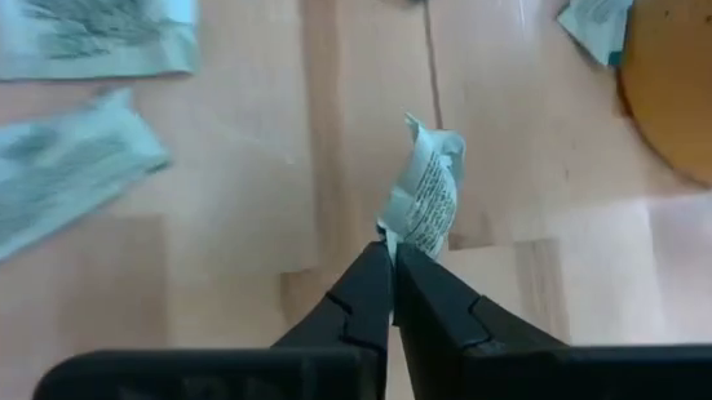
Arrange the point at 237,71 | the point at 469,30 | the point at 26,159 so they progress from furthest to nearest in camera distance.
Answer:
the point at 469,30 → the point at 237,71 → the point at 26,159

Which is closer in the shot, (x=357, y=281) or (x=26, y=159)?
(x=357, y=281)

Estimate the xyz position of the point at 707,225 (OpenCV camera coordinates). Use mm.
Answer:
(145, 10, 170)

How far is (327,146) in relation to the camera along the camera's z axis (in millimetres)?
134

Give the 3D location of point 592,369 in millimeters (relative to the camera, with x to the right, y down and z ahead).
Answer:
(20, 14, 35)

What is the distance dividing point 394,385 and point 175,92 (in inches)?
4.39

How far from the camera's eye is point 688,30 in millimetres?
135

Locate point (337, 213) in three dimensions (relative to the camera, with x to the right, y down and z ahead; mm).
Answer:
(-6, 4, 133)

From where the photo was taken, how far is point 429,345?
0.077 meters

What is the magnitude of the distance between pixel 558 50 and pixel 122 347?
6.96 inches

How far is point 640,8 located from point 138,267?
194 millimetres

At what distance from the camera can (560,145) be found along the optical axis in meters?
0.156

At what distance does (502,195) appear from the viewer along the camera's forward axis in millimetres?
148

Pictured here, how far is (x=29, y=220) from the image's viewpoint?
0.107m

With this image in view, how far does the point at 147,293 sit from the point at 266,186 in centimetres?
4.4

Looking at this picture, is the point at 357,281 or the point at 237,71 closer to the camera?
the point at 357,281

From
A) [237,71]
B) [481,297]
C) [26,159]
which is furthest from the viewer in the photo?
[237,71]

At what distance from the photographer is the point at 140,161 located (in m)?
0.115

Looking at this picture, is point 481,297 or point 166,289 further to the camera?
point 166,289

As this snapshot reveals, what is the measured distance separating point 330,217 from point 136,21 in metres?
0.079

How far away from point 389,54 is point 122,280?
10.7 centimetres

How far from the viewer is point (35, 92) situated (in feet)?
0.377

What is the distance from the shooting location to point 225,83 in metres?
0.127
